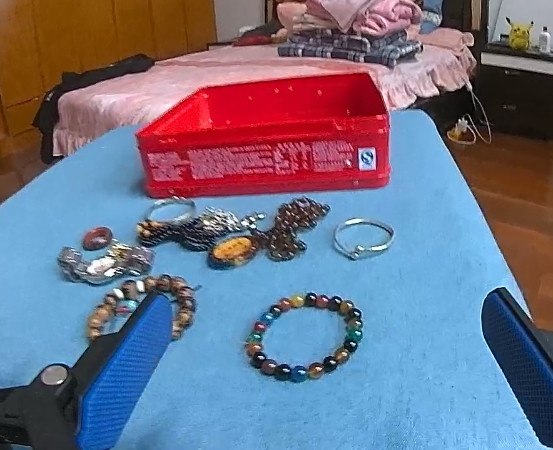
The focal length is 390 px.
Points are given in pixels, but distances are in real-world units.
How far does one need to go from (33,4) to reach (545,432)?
11.637 ft

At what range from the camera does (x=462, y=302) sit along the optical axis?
0.206m

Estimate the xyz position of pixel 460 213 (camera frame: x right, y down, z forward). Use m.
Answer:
(0.149, -0.007, 0.289)

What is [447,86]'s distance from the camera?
1694mm

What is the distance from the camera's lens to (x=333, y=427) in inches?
6.12

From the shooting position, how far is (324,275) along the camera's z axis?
251mm

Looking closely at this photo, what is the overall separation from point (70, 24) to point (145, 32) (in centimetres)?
77.5

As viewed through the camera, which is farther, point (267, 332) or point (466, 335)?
point (267, 332)

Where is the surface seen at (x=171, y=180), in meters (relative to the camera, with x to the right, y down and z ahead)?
(-0.105, -0.042, 0.368)

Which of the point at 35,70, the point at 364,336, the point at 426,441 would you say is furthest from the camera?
the point at 35,70

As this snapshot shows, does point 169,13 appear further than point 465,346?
Yes

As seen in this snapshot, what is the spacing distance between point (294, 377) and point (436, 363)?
0.071 meters

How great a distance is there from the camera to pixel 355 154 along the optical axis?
32.9 centimetres

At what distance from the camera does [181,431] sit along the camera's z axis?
0.162 meters

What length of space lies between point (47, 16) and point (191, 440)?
11.314 feet

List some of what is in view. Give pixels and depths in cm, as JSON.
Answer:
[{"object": "red tin", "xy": [265, 157], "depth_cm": 34.1}]

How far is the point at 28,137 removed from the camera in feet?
8.878

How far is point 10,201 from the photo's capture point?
430 millimetres
